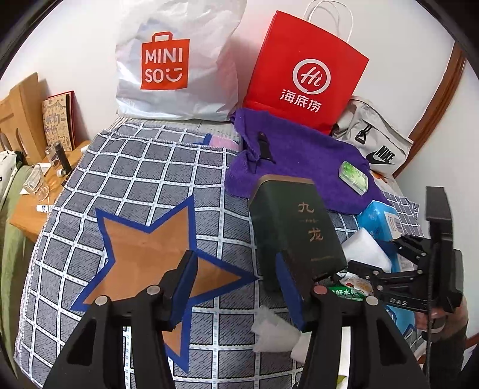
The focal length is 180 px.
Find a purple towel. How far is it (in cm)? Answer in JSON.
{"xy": [301, 151], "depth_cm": 36.8}
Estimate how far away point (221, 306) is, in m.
0.167
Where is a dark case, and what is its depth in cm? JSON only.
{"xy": [290, 217], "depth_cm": 17.7}
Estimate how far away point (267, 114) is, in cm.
35.4
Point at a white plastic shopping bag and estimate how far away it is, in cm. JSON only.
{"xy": [177, 69], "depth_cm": 21.4}
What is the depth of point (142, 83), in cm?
23.1
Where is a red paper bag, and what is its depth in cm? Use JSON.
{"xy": [307, 73], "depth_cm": 28.4}
